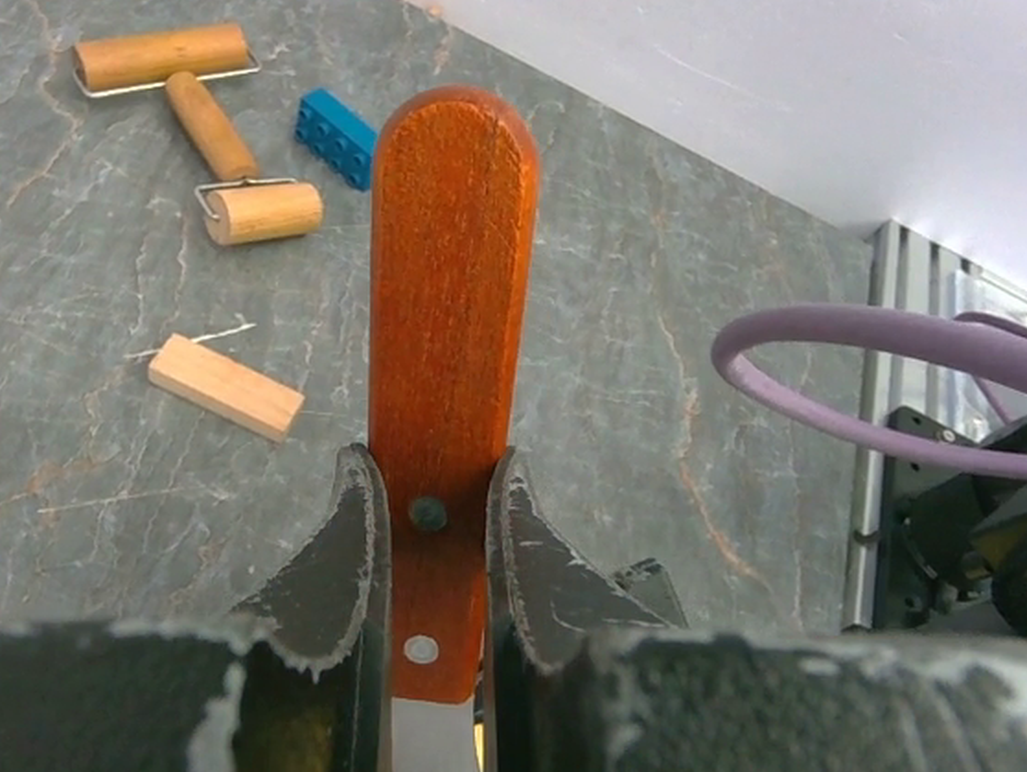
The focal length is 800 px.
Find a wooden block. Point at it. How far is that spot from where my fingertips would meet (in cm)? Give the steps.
Where the fingertips would meet: pixel (445, 472), depth ≈ 14.9 cm
Wooden block: pixel (197, 371), depth ≈ 39.7 cm
Forward = object depth - fingertip depth = 39.7 - 14.9 = 24.8 cm
Right of the fingertips ≈ -12.7 cm
Down from the fingertips ≈ -1.9 cm
Distance = sqrt(forward^2 + right^2 + down^2) = sqrt(24.8^2 + (-12.7)^2 + (-1.9)^2) = 27.9 cm
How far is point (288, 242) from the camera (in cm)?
47.4
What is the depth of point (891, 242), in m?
0.655
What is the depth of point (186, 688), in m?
0.032
